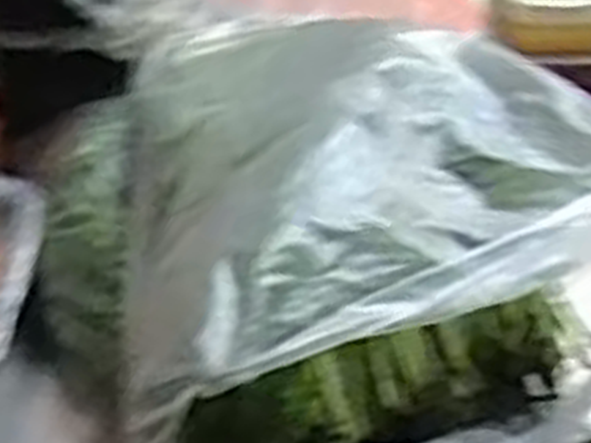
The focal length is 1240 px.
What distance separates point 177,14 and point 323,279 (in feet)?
1.318

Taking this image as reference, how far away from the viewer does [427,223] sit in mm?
591

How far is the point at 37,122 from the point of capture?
3.160ft

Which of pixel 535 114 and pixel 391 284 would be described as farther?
pixel 535 114

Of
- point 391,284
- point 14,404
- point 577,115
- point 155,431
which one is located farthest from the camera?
point 14,404

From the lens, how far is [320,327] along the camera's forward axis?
1.622ft

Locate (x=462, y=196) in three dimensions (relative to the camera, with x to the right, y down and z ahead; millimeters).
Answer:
(85, -13, 630)

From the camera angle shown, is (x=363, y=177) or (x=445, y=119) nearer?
(x=363, y=177)

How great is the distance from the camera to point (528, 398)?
2.147 feet

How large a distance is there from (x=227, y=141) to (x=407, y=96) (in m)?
0.101

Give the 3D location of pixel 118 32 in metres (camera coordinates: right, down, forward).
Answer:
(-0.122, -0.131, 0.870)

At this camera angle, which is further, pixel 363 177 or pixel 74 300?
pixel 74 300

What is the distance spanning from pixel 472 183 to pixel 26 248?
0.290 m

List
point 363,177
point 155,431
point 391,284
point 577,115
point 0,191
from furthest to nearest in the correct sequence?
point 0,191
point 577,115
point 363,177
point 391,284
point 155,431

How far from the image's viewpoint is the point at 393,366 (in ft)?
2.116

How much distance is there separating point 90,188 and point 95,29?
0.464 ft

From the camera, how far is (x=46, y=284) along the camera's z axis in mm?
769

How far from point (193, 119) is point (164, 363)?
0.262 m

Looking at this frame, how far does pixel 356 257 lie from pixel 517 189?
131mm

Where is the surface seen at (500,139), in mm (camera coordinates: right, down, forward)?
(109, -44, 656)

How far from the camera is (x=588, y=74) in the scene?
93.4cm

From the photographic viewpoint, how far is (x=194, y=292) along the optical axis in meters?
0.514

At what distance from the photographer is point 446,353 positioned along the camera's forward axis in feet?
2.114
